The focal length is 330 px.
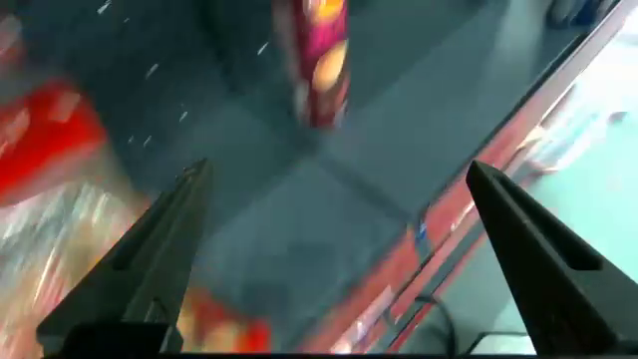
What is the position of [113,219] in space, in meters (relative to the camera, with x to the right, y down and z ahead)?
(-0.145, 0.024, 0.233)

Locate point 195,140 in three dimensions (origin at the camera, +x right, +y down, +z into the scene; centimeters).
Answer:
(-15.4, -5.8, 41.7)

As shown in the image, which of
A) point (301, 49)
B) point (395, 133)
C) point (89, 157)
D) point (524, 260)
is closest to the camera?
point (524, 260)

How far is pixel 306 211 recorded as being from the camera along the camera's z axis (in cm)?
33.9

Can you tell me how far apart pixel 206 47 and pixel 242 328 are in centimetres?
31.0

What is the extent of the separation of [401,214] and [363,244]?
4.9cm

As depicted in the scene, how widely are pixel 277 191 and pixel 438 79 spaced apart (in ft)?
0.833

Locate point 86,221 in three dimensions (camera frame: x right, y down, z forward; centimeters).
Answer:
(-16.1, 2.5, 22.9)

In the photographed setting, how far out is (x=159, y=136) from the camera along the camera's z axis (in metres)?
0.403

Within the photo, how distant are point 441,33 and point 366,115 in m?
0.195

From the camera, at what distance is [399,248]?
0.307 meters

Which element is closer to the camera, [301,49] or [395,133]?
[301,49]

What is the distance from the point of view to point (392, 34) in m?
0.488

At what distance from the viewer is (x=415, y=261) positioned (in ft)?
1.073

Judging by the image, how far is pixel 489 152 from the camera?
355 mm

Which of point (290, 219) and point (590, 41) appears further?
point (590, 41)

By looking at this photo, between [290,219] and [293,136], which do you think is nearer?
[290,219]

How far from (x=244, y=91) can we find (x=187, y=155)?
121 millimetres

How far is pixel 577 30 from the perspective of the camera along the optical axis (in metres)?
0.440

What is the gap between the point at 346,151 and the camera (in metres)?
0.378

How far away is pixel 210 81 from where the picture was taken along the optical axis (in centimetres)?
41.2

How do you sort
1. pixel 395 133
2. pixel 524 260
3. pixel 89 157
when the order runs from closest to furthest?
pixel 524 260, pixel 89 157, pixel 395 133

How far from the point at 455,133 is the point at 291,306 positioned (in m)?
0.256
